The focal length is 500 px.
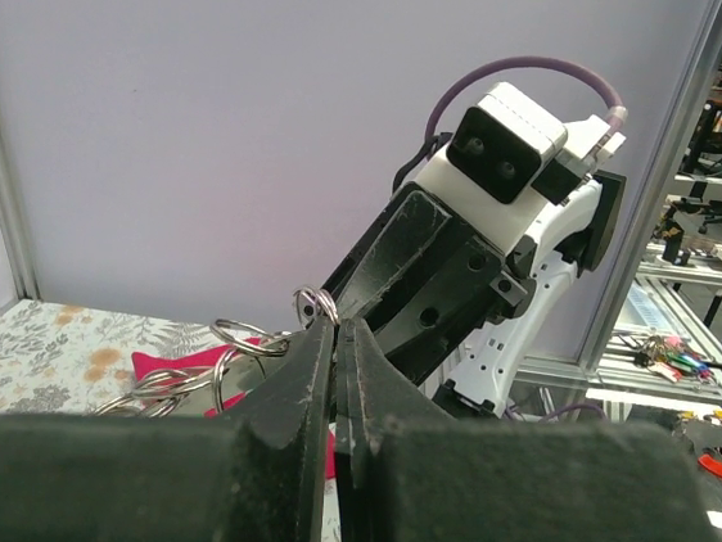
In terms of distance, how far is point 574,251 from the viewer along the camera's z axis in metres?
0.560

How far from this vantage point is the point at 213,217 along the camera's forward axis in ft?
2.723

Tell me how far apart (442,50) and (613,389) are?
604 millimetres

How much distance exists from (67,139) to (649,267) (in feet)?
4.210

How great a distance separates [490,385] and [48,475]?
544 mm

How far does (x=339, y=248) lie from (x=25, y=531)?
806mm

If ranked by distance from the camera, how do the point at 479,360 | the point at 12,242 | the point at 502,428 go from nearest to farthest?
the point at 502,428, the point at 479,360, the point at 12,242

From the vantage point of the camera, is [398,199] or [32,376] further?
[32,376]

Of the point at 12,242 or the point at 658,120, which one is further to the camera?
the point at 12,242

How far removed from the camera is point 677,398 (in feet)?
2.711

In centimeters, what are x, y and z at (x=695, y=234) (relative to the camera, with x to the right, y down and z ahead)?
(83.9, -9.2, 126.4)

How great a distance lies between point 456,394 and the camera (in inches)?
21.59

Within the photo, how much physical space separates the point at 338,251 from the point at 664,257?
3.021 feet

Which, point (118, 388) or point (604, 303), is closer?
point (118, 388)

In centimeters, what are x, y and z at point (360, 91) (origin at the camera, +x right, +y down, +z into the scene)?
(-0.1, -25.7, 71.3)

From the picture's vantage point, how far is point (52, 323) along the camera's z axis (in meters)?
0.831

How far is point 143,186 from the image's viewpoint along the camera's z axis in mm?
817

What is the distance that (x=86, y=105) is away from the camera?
0.764 m

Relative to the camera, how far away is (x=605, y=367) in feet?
2.888

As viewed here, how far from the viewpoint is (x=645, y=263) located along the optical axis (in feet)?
4.080

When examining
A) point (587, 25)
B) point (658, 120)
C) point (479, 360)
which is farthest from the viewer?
point (658, 120)

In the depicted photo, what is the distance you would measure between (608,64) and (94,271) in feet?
2.954

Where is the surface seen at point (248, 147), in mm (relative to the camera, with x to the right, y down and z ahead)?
(-175, -192, 768)
